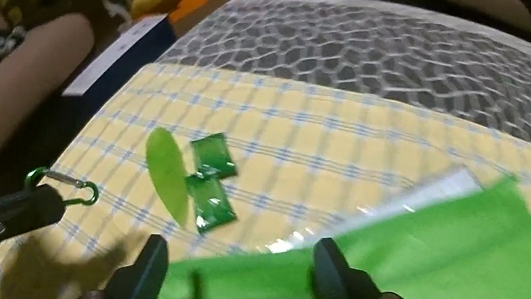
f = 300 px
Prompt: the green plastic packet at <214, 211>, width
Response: 2.5 cm

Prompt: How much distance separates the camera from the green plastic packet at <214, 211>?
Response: 21.6 cm

